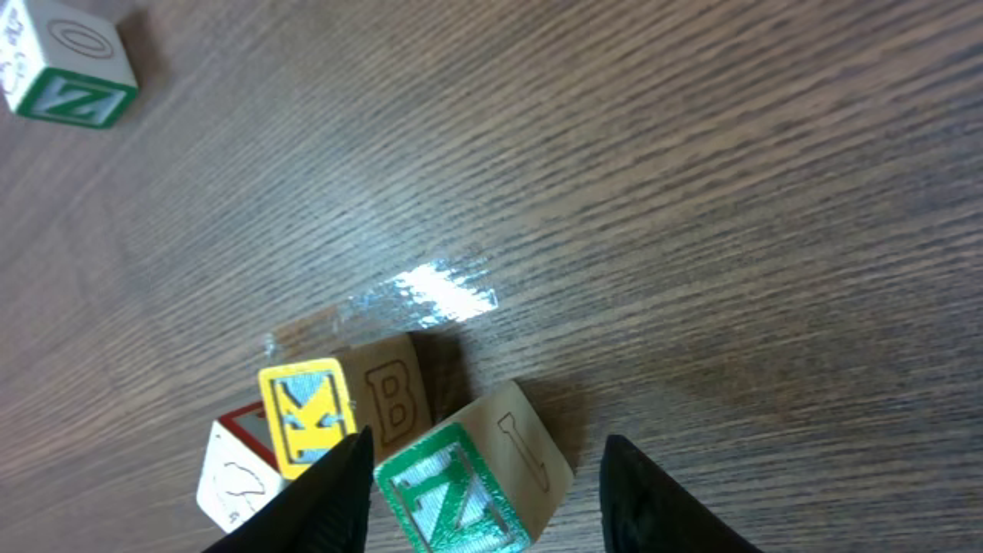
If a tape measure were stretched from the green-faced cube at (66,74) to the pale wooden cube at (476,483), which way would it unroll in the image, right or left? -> right
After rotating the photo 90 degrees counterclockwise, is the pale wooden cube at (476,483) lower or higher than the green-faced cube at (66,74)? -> higher
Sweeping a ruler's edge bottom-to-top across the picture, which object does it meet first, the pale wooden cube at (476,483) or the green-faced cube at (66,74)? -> the pale wooden cube
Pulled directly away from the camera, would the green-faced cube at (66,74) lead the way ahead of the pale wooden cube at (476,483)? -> yes
